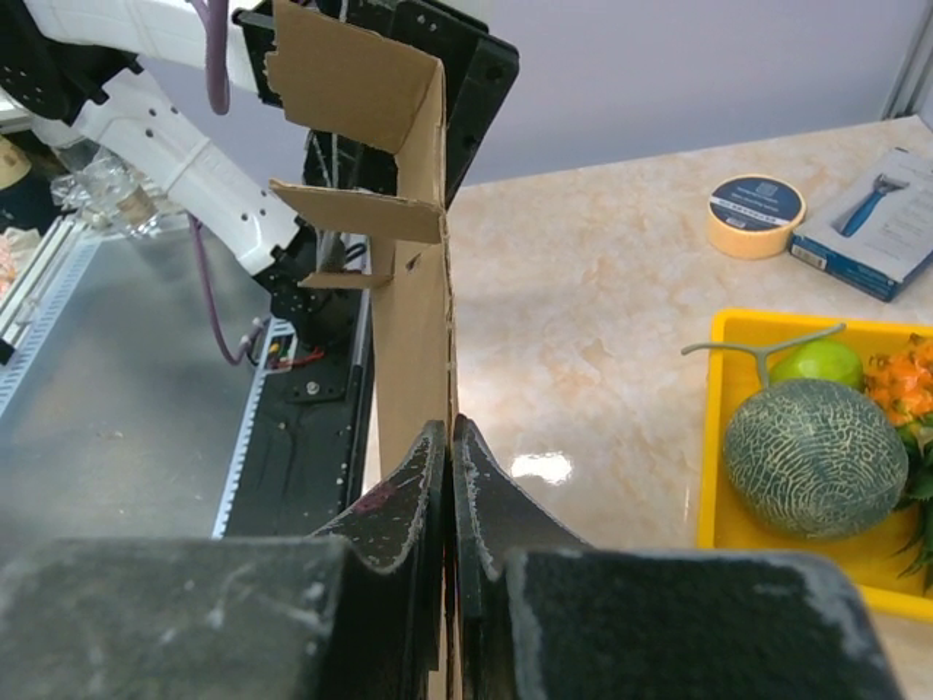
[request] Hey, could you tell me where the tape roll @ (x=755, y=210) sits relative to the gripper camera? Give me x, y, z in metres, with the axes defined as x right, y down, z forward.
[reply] (0.324, -0.161, 0.634)
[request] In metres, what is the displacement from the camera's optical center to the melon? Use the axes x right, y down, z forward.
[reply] (0.233, 0.068, 0.379)
